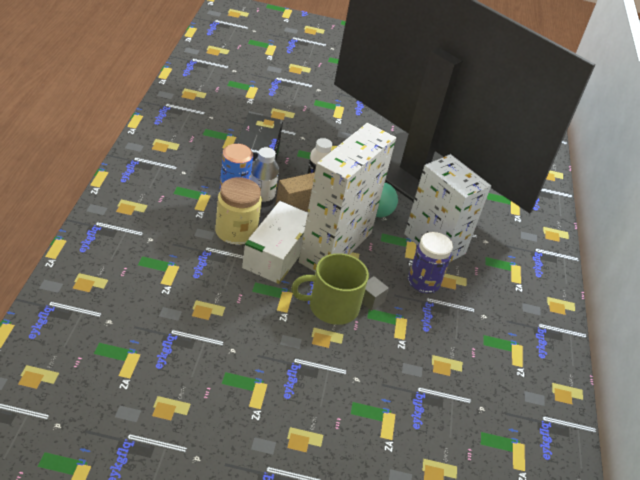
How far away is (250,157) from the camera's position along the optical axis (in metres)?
1.420

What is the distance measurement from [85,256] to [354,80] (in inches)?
26.61

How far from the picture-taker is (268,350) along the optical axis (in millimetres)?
1280

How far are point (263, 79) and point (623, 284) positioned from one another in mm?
918

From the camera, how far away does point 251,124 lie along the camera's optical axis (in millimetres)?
1582

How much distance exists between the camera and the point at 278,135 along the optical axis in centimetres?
157.2

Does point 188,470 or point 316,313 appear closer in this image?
point 188,470

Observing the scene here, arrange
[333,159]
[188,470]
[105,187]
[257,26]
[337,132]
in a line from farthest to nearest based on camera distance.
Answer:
1. [257,26]
2. [337,132]
3. [105,187]
4. [333,159]
5. [188,470]

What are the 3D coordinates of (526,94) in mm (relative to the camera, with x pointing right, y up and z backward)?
(360, 254, -1415)

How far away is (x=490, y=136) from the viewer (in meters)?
1.508

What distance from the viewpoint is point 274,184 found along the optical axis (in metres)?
1.505

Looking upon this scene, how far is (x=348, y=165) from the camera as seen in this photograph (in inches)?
50.94

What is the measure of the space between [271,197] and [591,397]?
0.661m

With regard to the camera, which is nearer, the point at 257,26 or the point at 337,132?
the point at 337,132

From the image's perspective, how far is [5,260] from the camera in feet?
8.332

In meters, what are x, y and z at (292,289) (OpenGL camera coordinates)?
(-0.045, -0.081, -1.324)

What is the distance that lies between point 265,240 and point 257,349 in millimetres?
197
